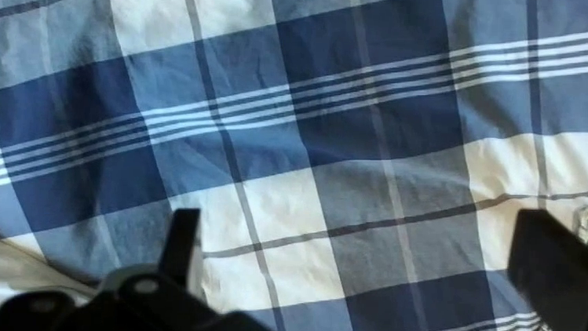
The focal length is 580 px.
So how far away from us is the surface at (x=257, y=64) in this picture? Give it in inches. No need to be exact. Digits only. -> 22
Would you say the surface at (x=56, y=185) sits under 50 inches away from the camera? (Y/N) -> Y
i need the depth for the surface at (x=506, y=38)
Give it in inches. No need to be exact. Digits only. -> 22
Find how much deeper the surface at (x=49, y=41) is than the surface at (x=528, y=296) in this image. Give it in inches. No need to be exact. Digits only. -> 16
